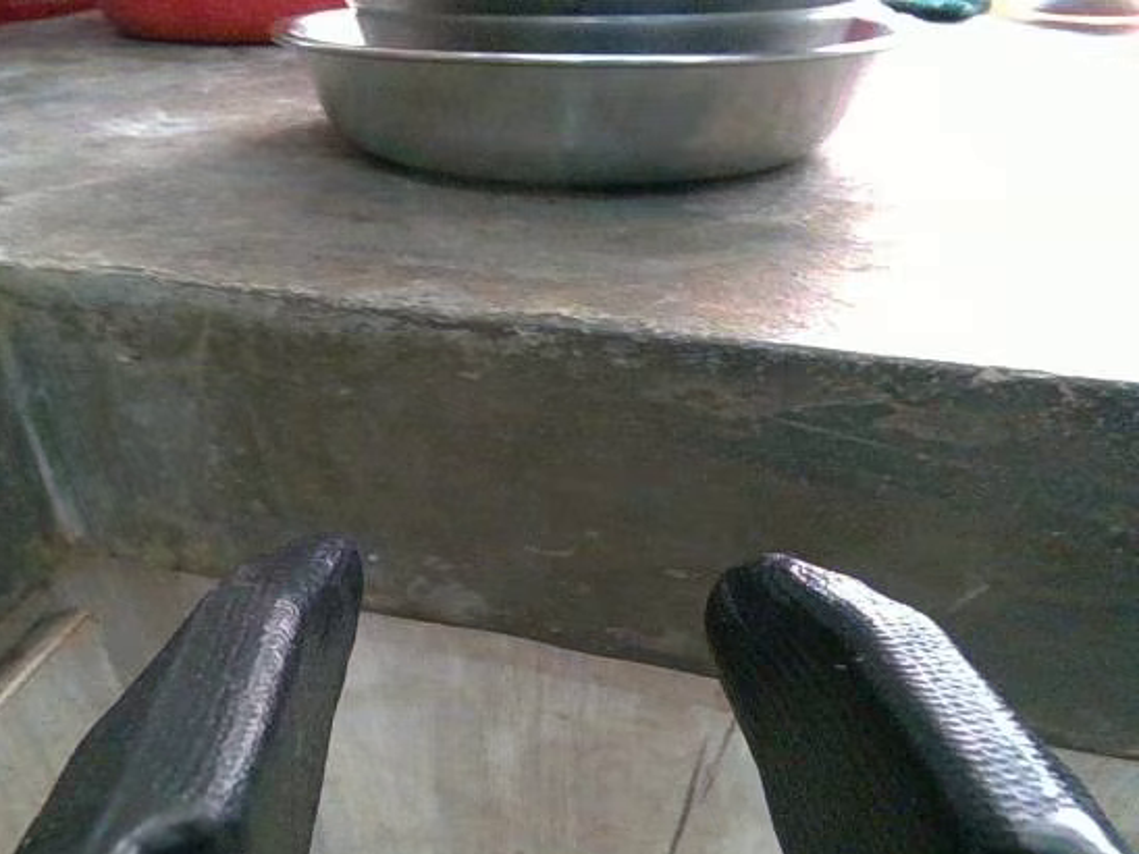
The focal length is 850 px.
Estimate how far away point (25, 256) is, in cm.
17.2
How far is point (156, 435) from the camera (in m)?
0.18
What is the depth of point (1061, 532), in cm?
13.6
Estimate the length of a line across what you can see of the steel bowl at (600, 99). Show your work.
Real size ≈ 13.0 cm
Edge pixels: (320, 98), (846, 100)
Size in pixels = sqrt((846 - 320)^2 + (100 - 98)^2) = 526 px
